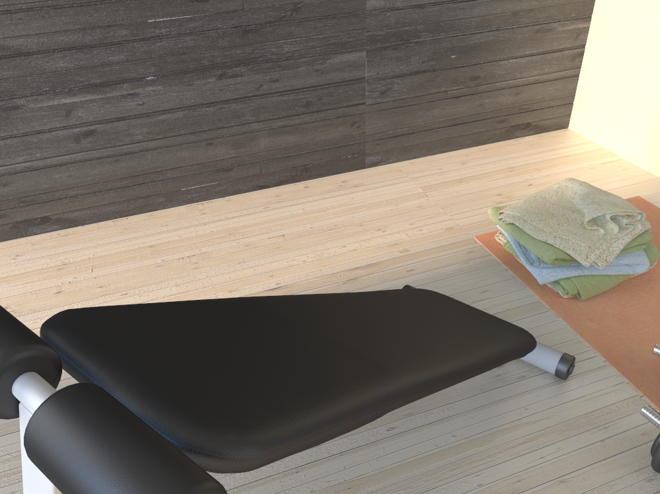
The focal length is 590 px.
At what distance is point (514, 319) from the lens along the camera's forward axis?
1679 mm

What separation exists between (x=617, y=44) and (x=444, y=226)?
1.11 meters

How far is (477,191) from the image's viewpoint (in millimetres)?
2298

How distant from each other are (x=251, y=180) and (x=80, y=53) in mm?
755

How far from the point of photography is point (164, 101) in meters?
2.04

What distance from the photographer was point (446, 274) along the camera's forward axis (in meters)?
1.86

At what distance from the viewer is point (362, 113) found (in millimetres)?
2348

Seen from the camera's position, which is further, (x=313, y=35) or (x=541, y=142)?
(x=541, y=142)

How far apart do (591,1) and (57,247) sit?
7.62 feet

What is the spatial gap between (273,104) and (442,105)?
0.74 m

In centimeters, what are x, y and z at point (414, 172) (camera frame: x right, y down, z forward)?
(35, -31, 245)

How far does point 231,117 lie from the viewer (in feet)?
7.09

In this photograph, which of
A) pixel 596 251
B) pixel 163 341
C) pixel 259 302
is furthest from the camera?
pixel 596 251

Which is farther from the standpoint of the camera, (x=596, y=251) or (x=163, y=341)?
(x=596, y=251)

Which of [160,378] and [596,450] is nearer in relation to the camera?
[160,378]

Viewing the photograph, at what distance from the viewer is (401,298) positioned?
138 cm

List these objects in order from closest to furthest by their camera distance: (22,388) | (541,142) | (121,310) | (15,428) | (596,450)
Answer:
(22,388), (121,310), (596,450), (15,428), (541,142)

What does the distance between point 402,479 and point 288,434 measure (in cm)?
76

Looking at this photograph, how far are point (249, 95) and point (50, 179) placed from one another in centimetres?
76

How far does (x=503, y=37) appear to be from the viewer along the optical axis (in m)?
2.39

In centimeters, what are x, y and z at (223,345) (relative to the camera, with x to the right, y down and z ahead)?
(-14, 13, 76)

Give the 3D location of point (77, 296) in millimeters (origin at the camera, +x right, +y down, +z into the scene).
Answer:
(-788, 156, 1826)

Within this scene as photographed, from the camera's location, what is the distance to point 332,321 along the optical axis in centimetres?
101
